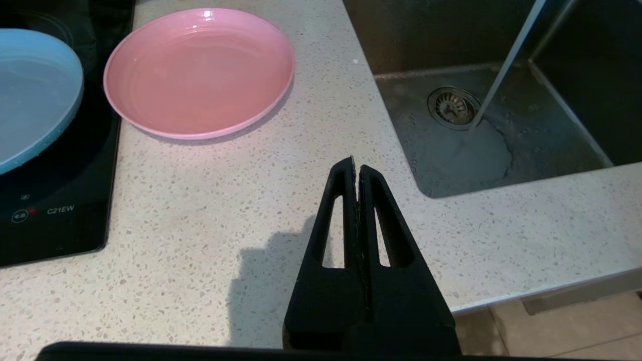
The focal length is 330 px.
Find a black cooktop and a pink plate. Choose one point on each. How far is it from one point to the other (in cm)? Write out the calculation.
Black cooktop: at (55, 211), depth ~ 28.1 cm
Pink plate: at (200, 70), depth ~ 37.7 cm
Difference in the image plane ~ 17.9 cm
Depth difference = 37.7 - 28.1 = 9.6 cm
Distance = sqrt(difference in the image plane**2 + depth difference**2) = sqrt(17.9**2 + 9.6**2) = 20.3 cm
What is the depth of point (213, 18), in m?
0.40
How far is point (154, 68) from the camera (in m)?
0.37
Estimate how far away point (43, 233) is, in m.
0.27
